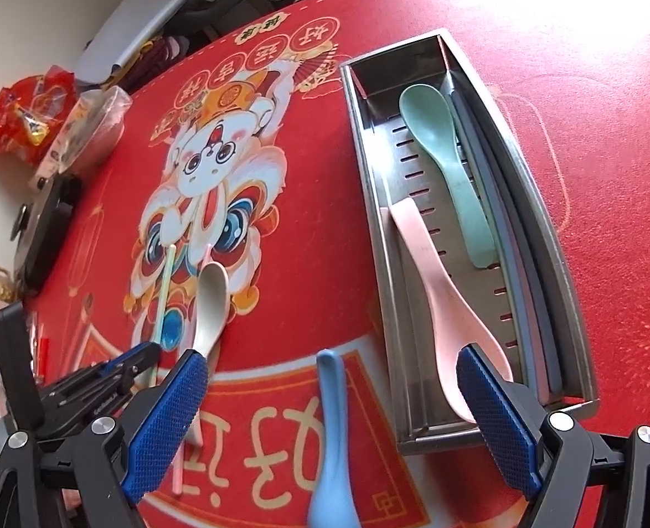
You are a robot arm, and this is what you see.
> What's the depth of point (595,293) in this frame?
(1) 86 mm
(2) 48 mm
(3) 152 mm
3
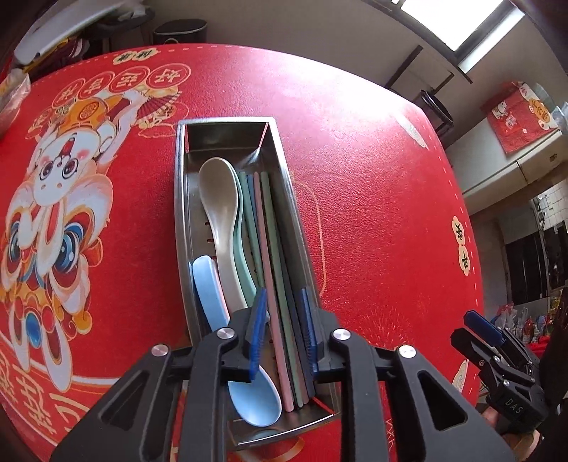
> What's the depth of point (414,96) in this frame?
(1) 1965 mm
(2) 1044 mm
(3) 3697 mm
2
